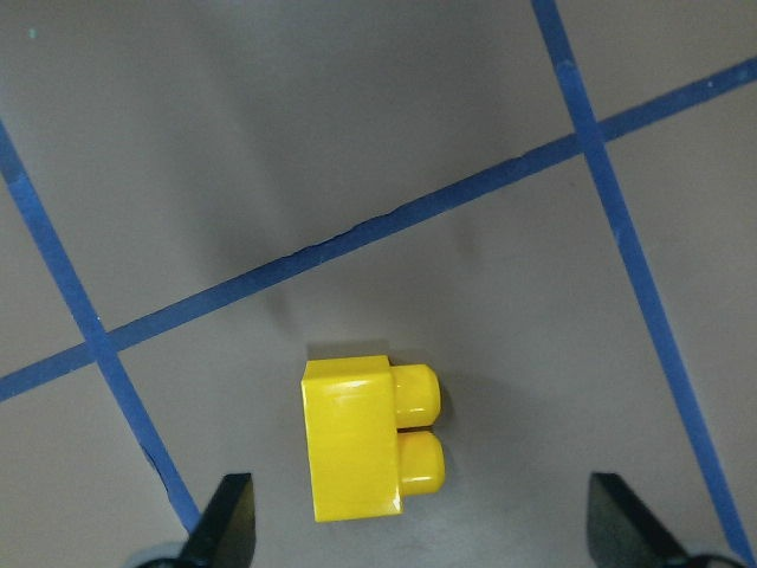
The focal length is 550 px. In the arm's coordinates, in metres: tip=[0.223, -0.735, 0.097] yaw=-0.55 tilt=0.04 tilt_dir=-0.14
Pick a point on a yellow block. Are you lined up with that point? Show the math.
Yellow block: pixel (356, 439)
Going straight down, the gripper lands at: (407, 410)
Error right in the picture ~ -0.021 m
Error up in the picture ~ -0.010 m
Picture right, in the arm's axes = (cos(yaw), sin(yaw)) = (cos(-0.55), sin(-0.55)) = (0.853, -0.523)
Picture up, in the arm's axes = (-sin(yaw), cos(yaw)) = (0.523, 0.853)
Move = error right * picture right + error up * picture up = -0.021 * (0.853, -0.523) + (-0.010) * (0.523, 0.853) = (-0.023, 0.002) m
New position = tip + move = (0.223, -0.735) + (-0.023, 0.002) = (0.200, -0.733) m
Distance to move = sqrt((-0.023)**2 + 0.002**2) = 0.023 m
Lined up (within 0.02 m)? 0.023 >= 0.02, so no
